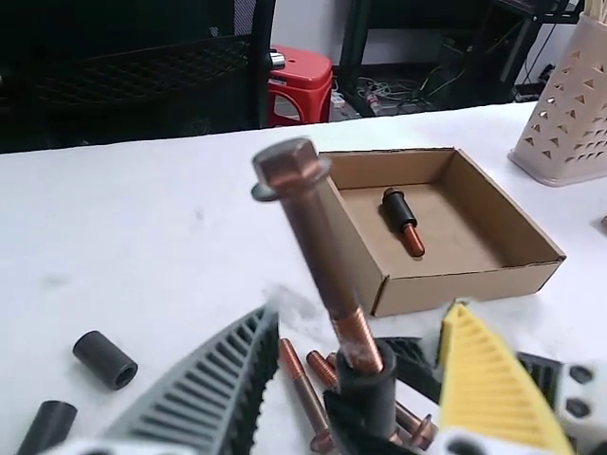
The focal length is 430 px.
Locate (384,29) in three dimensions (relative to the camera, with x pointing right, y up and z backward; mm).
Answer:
(421, 1049, -2252)

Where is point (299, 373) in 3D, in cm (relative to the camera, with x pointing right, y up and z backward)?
(-0.3, -8.6, -25.5)

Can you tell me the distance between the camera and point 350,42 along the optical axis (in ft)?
7.187

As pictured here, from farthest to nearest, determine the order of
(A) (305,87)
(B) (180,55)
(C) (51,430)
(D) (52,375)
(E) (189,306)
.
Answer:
(A) (305,87), (B) (180,55), (E) (189,306), (D) (52,375), (C) (51,430)

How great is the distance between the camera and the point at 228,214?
1.236ft

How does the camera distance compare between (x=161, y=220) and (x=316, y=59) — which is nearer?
(x=161, y=220)

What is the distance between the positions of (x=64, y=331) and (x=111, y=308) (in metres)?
0.030

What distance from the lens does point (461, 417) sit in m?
0.082

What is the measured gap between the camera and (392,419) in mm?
144

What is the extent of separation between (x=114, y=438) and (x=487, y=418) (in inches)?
2.75

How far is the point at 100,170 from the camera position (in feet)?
1.331

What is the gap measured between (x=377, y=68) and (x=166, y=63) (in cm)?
189.0

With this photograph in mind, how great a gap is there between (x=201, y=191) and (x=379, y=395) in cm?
30.5

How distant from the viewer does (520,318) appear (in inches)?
12.83

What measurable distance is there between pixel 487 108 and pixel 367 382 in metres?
0.590

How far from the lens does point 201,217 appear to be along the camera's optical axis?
371mm

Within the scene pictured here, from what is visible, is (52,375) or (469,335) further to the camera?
(52,375)

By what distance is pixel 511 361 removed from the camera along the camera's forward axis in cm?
9.9

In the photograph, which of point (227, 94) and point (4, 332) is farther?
point (227, 94)

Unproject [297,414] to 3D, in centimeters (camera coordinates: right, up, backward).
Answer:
(-0.4, -10.6, -24.6)

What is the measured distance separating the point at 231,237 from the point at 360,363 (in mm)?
243

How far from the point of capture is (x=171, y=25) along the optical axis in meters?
0.703

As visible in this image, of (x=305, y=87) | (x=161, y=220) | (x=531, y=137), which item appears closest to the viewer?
(x=161, y=220)
